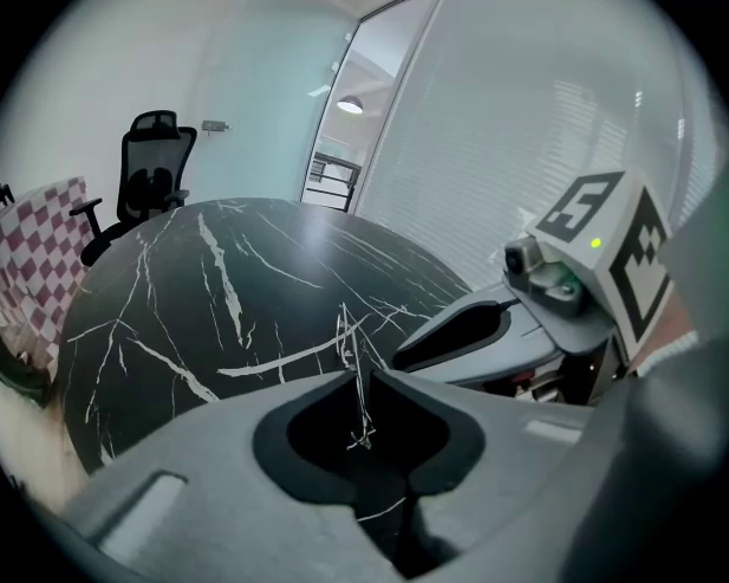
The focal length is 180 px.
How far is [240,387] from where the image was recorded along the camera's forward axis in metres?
0.120

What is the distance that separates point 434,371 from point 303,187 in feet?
6.229

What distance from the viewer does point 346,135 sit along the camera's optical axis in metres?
1.594

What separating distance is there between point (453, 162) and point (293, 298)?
27.74 inches

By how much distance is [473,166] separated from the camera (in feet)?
1.562

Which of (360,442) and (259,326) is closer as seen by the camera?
(360,442)

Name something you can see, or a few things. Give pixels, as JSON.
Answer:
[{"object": "glasses", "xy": [347, 336]}]

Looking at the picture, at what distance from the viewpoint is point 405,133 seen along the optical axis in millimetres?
624

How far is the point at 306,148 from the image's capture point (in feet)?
4.286

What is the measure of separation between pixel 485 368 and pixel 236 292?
0.251m

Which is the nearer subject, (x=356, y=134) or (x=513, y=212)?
(x=513, y=212)

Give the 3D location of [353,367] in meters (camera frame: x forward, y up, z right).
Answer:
(0.174, -0.077, -0.011)

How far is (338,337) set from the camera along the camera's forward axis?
0.649 ft

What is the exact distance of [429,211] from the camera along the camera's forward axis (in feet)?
2.092

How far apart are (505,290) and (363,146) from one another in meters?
2.400

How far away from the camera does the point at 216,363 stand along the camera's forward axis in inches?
4.90

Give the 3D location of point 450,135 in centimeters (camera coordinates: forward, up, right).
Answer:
(49.5, 58.3, 32.8)

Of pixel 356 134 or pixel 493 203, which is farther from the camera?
pixel 356 134
